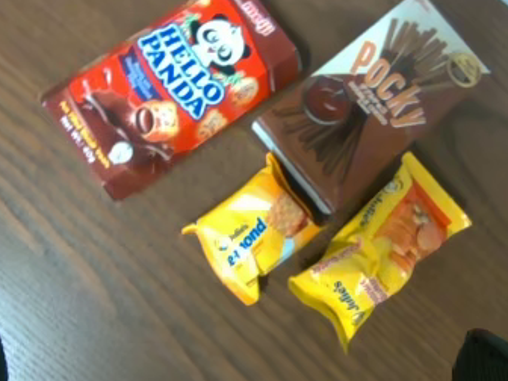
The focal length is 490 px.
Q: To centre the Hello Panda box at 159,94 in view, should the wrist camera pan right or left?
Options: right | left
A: left
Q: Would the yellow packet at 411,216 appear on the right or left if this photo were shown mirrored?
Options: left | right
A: left
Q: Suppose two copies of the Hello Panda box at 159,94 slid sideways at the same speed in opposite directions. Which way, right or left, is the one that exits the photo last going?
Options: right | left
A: right
